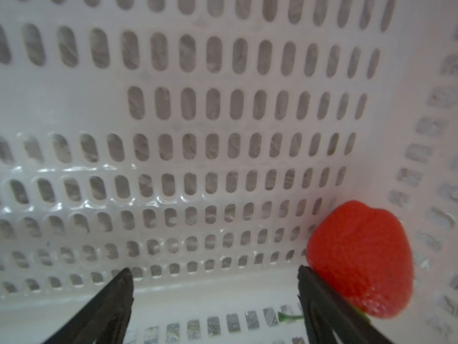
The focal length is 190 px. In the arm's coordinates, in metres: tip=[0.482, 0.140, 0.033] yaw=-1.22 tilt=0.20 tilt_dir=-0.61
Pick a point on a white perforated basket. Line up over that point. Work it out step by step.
White perforated basket: pixel (167, 133)
Going straight down, the gripper lands at: (214, 252)
Gap right in the picture ~ -0.021 m
Gap up in the picture ~ 0.066 m
Picture right, in the arm's axes = (cos(yaw), sin(yaw)) = (cos(-1.22), sin(-1.22)) = (0.344, -0.939)
Picture up, in the arm's axes = (-sin(yaw), cos(yaw)) = (0.939, 0.344)
Move = gap right * picture right + gap up * picture up = -0.021 * (0.344, -0.939) + 0.066 * (0.939, 0.344) = (0.055, 0.042) m
Goal = tip + move = (0.482, 0.140) + (0.055, 0.042) = (0.537, 0.182) m
Length of the move = sqrt(0.055**2 + 0.042**2) = 0.069 m
Lined up before moving (within 0.02 m)? 0.069 >= 0.02, so no
